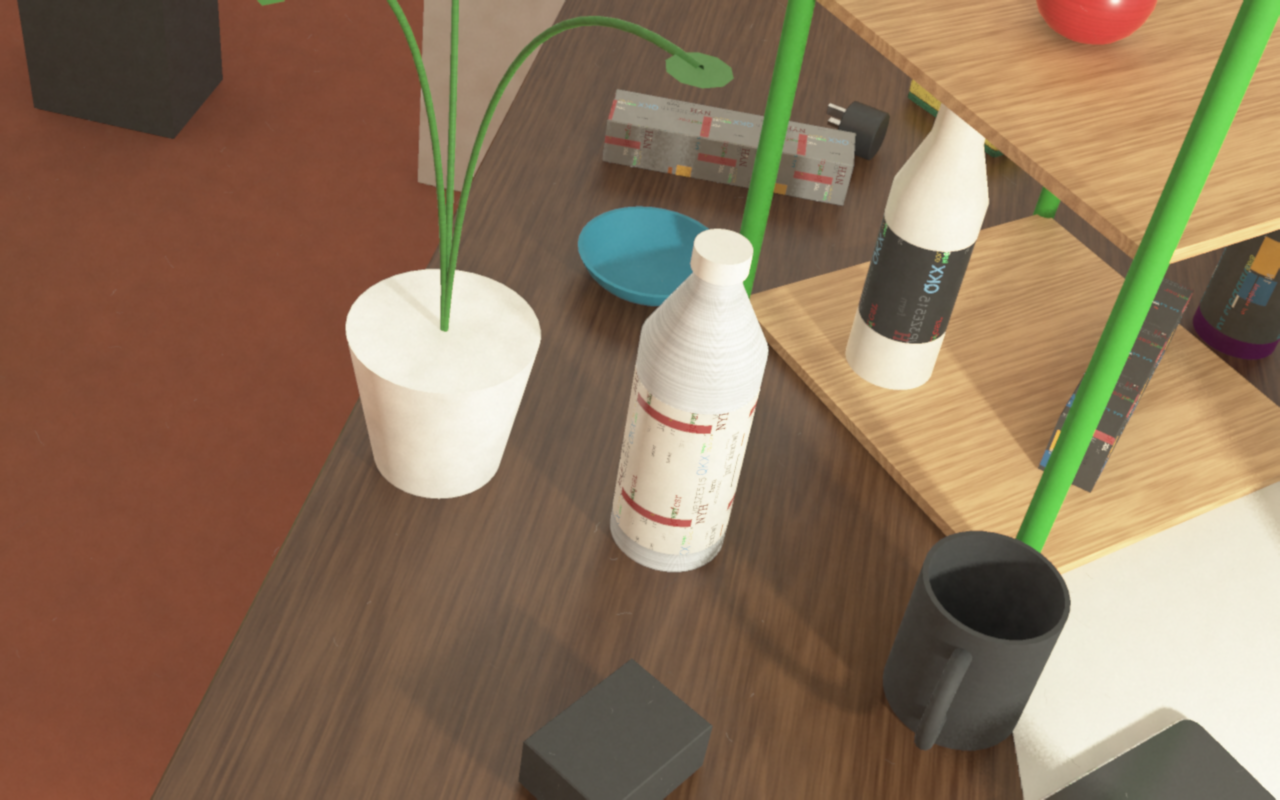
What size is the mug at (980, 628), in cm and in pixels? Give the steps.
Physical span ≈ 11.6 cm
Endpoints: (938, 744), (1014, 539)
Span in pixels = √((1014 - 938)² + (744 - 539)²) = 219 px
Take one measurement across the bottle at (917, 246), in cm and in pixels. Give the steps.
Physical span ≈ 5.8 cm
Endpoints: (878, 234), (967, 263)
Span in pixels = √((967 - 878)² + (263 - 234)²) = 94 px
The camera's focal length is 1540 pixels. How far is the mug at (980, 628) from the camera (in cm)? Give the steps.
Depth = focal length · physical span / span in pixels = 1540 · 11.6 / 219 = 81.6 cm
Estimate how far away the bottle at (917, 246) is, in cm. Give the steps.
Depth = focal length · physical span / span in pixels = 1540 · 5.8 / 94 = 95.0 cm
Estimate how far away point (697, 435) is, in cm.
82.0
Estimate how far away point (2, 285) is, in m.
2.05
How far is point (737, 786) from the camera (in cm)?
78.9
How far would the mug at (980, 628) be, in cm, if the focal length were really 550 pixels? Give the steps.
Depth = focal length · physical span / span in pixels = 550 · 11.6 / 219 = 29.1 cm
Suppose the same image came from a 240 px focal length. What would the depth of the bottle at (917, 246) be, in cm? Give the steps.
Depth = focal length · physical span / span in pixels = 240 · 5.8 / 94 = 14.8 cm
